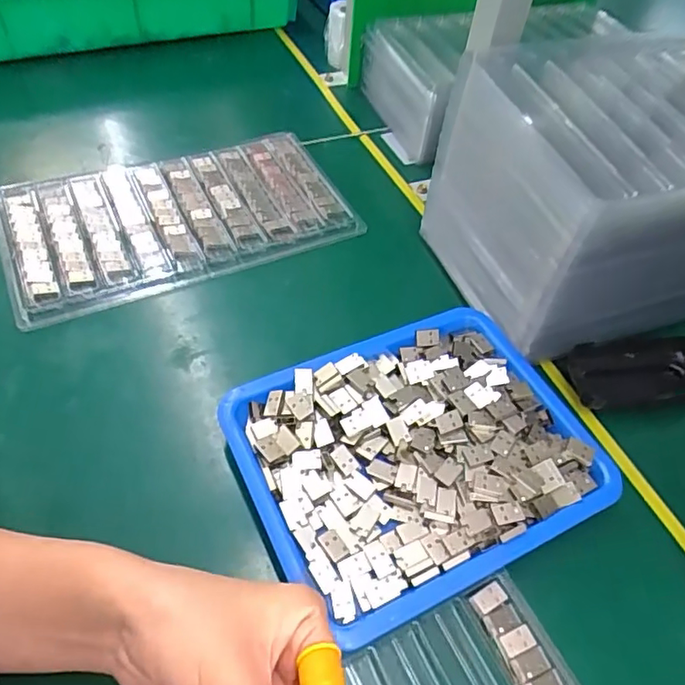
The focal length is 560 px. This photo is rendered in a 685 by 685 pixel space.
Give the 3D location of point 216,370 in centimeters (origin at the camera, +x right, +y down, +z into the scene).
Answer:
(-9.4, 2.1, 41.9)

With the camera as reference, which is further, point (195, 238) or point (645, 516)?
point (195, 238)

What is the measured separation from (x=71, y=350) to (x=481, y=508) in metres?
0.31

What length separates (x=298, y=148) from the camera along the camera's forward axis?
587 millimetres

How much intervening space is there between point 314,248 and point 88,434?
0.24 m

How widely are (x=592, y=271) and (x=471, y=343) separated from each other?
100 mm

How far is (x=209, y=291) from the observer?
1.539ft

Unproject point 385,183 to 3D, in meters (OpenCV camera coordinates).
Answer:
(0.045, -0.165, 0.587)

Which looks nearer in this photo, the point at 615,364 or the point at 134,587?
the point at 134,587

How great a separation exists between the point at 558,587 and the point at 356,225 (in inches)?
13.16

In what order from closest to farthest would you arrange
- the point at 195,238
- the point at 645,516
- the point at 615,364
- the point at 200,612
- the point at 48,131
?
the point at 200,612
the point at 645,516
the point at 615,364
the point at 195,238
the point at 48,131

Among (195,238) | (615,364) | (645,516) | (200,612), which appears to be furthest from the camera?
(195,238)

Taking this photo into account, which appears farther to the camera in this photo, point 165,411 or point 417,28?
point 417,28

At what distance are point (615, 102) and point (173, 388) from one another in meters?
0.53

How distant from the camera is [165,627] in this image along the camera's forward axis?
0.23 meters

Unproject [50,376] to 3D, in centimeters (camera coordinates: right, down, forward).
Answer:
(-21.0, 2.5, 40.5)

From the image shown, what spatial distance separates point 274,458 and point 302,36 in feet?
2.33

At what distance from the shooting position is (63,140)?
600mm

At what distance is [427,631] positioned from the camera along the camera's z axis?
31.1 centimetres

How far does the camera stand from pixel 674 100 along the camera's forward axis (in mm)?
609

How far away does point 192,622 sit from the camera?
8.94 inches

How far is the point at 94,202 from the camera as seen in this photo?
1.667 ft

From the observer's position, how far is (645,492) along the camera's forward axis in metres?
0.37
